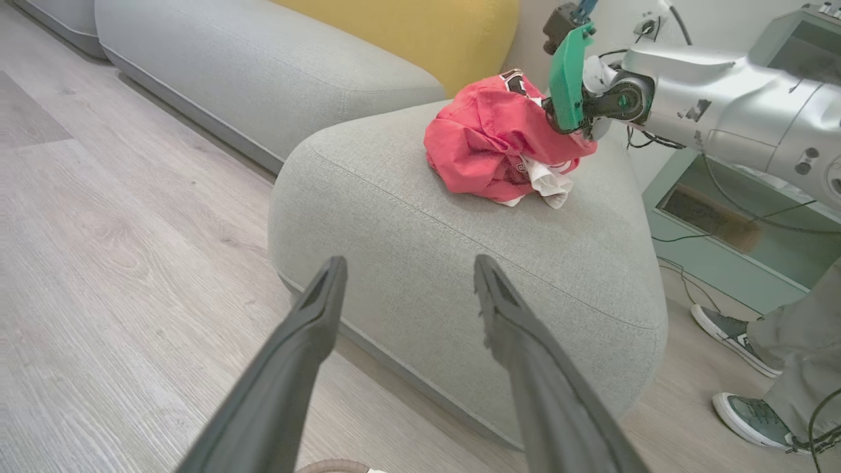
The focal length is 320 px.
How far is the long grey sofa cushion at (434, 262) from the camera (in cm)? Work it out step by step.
Physical size ≈ 54.1 cm
Edges: (269, 223), (666, 318)
Size in pixels = √((666 − 269)² + (318 − 223)²) = 408 px
Distance = focal length × physical size / size in pixels = 320 × 54.1 / 408 = 42.4 cm
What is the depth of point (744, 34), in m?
1.069
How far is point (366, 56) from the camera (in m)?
0.896
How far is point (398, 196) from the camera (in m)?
0.397
